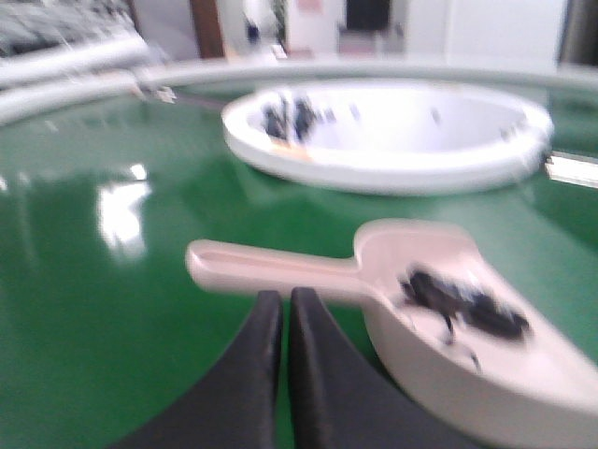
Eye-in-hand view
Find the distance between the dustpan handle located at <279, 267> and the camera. About 31.9 centimeters.
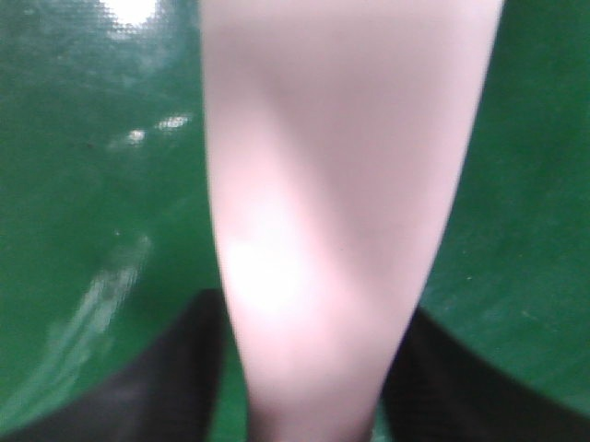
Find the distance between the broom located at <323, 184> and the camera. About 7.7 centimeters.
